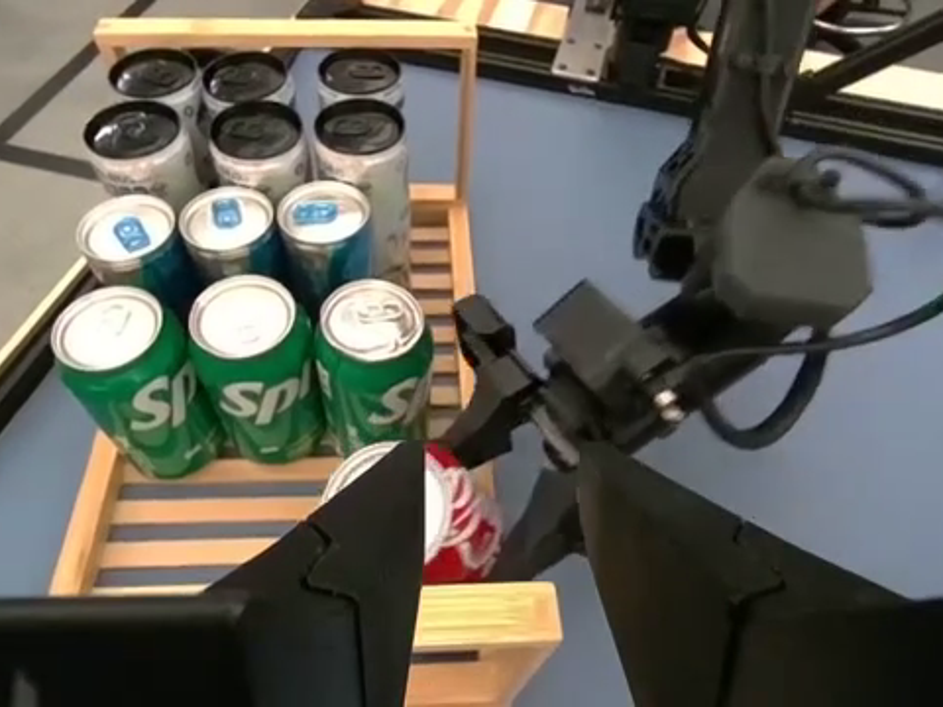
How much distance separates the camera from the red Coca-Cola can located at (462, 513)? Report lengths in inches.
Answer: 11.2 in.
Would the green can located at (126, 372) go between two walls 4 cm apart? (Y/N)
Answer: N.
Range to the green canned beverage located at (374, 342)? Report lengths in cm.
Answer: 32.5 cm.
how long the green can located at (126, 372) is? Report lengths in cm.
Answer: 12.6 cm.
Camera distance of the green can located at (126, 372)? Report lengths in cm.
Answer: 32.0 cm.
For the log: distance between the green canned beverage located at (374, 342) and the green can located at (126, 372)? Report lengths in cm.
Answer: 12.6 cm.
